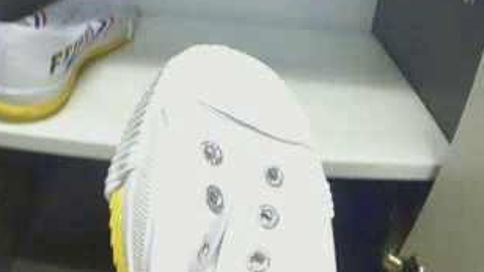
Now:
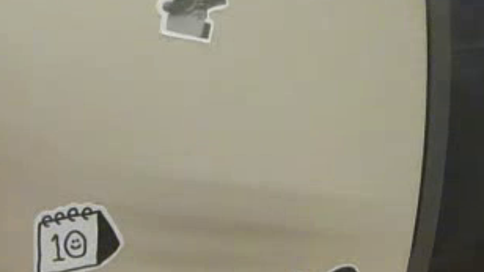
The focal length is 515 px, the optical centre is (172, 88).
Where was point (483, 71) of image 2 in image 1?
out of view
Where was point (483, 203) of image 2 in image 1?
out of view
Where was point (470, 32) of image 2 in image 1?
out of view
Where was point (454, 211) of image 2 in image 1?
out of view
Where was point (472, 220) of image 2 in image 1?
out of view
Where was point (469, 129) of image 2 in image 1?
out of view
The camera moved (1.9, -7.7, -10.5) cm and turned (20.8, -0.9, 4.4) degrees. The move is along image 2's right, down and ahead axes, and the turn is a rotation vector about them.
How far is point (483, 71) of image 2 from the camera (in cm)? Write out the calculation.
In image 1: out of view, so can't triangulate
Estimated depth ≈ 68.8 cm
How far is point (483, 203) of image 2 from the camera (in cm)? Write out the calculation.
In image 1: out of view, so can't triangulate
Estimated depth ≈ 69.5 cm
